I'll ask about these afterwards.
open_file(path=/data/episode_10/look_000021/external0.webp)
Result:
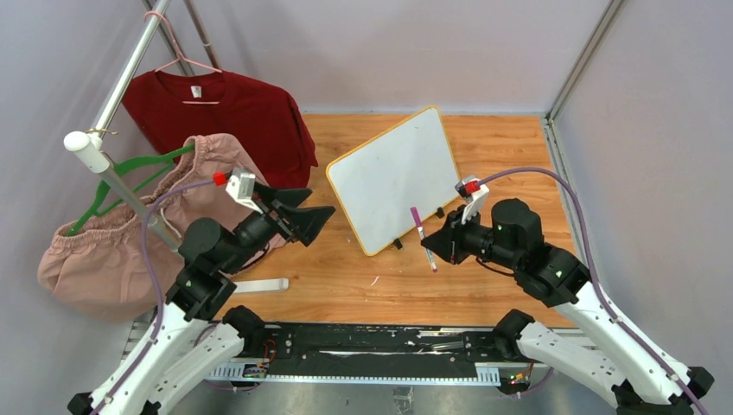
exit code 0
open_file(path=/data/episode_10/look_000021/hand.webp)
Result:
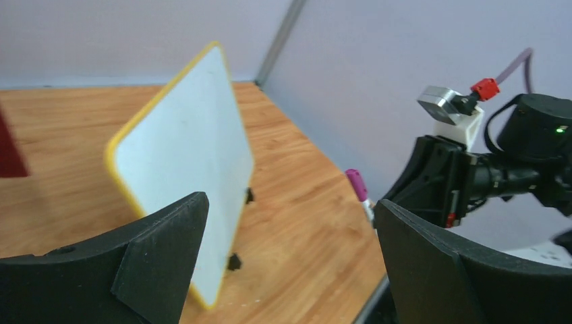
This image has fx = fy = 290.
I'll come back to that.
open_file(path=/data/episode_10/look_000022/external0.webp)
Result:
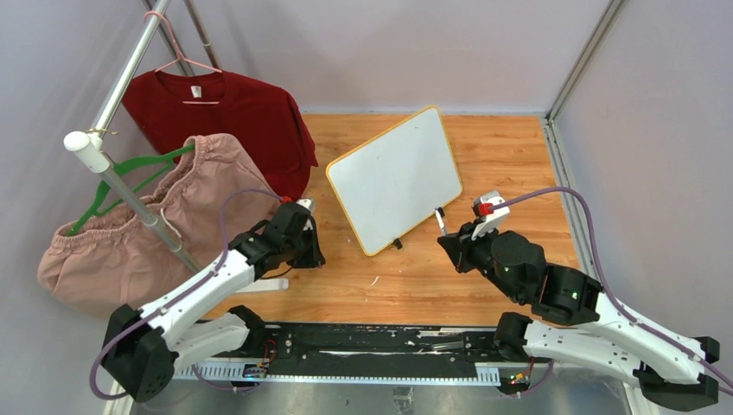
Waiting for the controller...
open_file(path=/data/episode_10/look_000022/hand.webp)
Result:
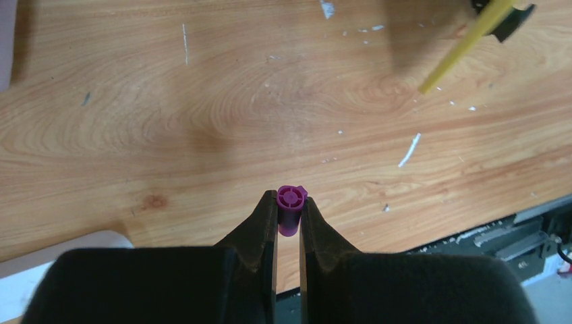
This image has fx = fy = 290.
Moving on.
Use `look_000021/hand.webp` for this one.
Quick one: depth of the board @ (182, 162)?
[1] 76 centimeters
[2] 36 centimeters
[2]
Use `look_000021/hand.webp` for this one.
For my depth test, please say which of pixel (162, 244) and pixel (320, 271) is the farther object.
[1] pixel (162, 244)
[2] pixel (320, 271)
[2]
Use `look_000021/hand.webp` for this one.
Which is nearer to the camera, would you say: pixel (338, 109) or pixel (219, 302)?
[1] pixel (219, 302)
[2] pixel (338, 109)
[1]
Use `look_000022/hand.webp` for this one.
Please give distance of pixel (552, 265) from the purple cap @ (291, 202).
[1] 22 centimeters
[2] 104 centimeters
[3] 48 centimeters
[3]
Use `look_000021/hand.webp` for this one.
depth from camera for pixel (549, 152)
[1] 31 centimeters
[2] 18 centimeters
[1]
